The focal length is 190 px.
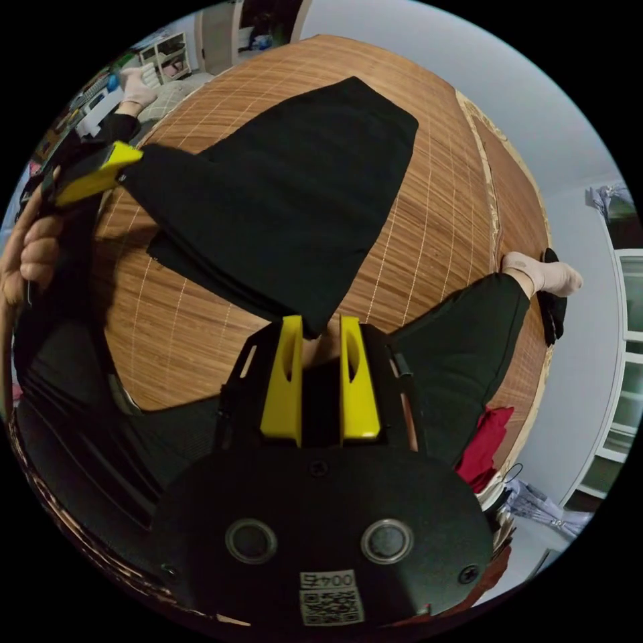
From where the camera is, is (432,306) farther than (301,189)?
Yes

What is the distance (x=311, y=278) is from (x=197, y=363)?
215mm

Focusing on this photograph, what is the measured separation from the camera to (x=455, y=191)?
0.325 metres

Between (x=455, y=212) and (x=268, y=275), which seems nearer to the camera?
(x=268, y=275)

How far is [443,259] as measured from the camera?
0.323 meters

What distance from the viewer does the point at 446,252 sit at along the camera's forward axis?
12.74 inches

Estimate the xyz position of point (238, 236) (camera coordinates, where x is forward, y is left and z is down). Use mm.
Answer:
(236, 122, -129)

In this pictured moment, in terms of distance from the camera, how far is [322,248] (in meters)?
0.264

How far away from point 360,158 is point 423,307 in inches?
12.03

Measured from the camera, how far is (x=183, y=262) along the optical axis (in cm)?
22.3

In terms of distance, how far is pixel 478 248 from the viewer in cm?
34.9

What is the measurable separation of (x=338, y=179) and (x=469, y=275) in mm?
347

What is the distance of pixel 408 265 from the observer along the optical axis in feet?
1.002

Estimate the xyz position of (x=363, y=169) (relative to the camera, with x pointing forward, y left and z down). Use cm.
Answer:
(26.5, -7.2, -28.2)

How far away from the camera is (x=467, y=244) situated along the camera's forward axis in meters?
0.338

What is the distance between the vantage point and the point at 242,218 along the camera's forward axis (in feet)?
0.766

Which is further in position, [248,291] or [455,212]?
[455,212]

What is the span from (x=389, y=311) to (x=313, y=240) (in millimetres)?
167

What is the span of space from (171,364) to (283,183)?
1.094 feet

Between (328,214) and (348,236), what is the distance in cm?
4.7

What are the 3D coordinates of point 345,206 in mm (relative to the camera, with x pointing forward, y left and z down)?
(265, -36, -192)
